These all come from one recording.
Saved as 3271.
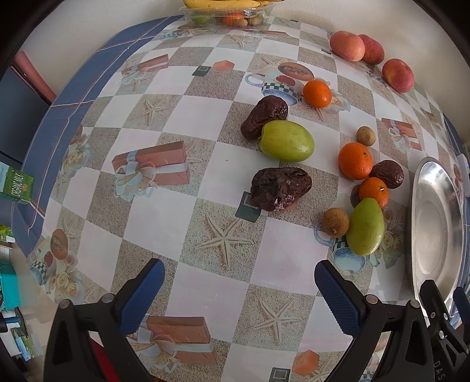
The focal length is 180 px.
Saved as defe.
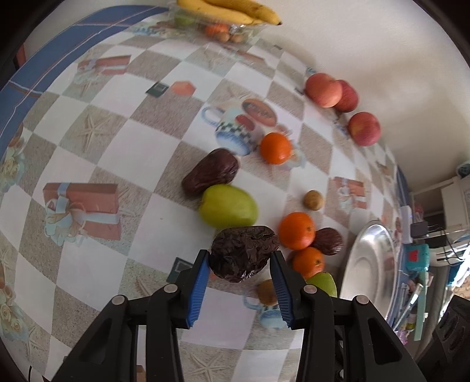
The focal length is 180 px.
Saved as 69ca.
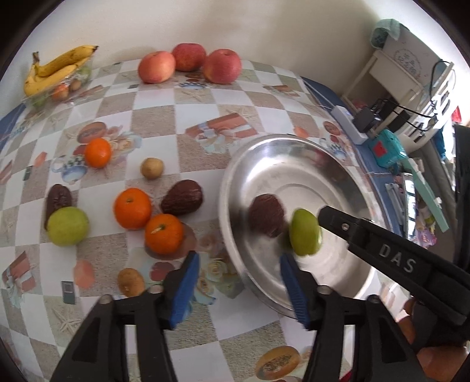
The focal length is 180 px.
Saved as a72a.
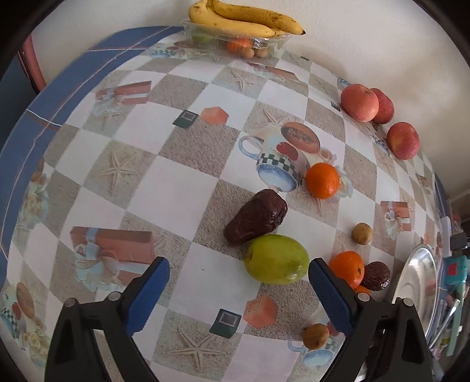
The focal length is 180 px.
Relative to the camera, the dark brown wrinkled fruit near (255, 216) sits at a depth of 13.8 cm.
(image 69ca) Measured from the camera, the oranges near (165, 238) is 14.6 cm away.
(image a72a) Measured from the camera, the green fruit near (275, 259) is 12.1 cm away.
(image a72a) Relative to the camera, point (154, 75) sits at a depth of 19.4 cm.
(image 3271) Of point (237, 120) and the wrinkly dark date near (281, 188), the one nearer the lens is the wrinkly dark date near (281, 188).
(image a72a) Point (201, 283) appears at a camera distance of 13.9 cm.
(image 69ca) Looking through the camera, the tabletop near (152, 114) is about 22.4 cm away.
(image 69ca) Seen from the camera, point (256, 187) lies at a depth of 22.5 cm.
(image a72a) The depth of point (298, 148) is 19.8 cm.
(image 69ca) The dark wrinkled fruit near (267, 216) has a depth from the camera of 17.8 cm.
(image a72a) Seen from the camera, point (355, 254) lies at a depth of 14.4 cm.
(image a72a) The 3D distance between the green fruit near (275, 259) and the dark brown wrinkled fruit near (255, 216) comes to 3.6 cm.
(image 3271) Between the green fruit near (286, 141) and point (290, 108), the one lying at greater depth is point (290, 108).
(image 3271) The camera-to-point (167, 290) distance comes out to 15.0 cm.
